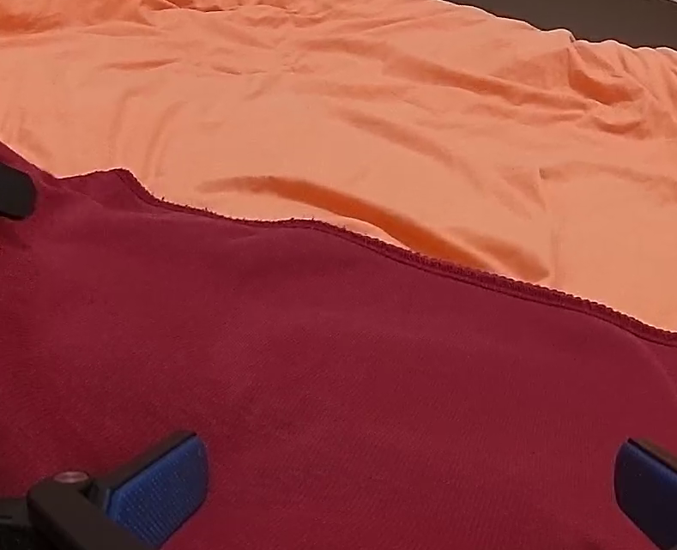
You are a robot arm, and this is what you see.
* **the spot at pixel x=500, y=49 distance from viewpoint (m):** 0.885
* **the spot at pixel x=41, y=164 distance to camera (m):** 0.440
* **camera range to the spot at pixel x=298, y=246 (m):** 0.317
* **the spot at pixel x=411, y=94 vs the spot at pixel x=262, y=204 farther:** spot at pixel x=411, y=94
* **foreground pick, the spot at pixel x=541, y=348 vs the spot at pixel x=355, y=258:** spot at pixel x=541, y=348
